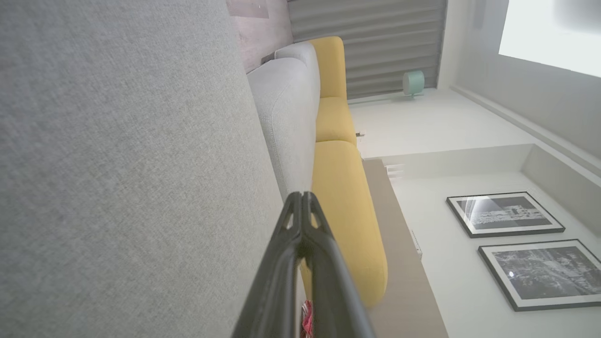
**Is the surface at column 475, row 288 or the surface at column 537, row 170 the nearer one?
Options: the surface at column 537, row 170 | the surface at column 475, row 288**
the surface at column 475, row 288

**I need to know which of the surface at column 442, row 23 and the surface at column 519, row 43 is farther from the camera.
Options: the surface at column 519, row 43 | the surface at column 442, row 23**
the surface at column 442, row 23

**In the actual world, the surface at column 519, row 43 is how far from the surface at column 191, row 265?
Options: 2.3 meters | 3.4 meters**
3.4 meters

